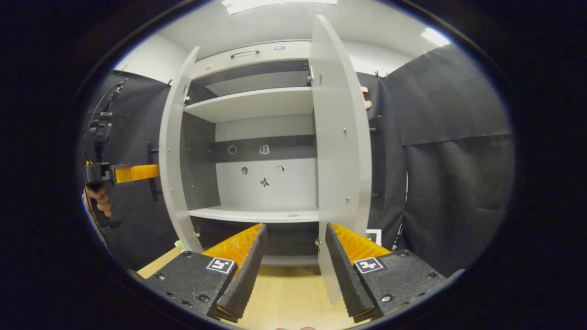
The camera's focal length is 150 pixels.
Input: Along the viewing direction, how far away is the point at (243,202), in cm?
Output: 66.8 centimeters.
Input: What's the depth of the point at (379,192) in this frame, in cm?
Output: 82.6 centimeters.
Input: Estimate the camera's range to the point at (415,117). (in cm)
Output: 63.2 centimeters.
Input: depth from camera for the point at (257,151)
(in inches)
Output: 25.3 inches.
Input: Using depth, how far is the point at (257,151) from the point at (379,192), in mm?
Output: 779 millimeters.
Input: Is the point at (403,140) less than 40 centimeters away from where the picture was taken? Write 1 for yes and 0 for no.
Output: 0
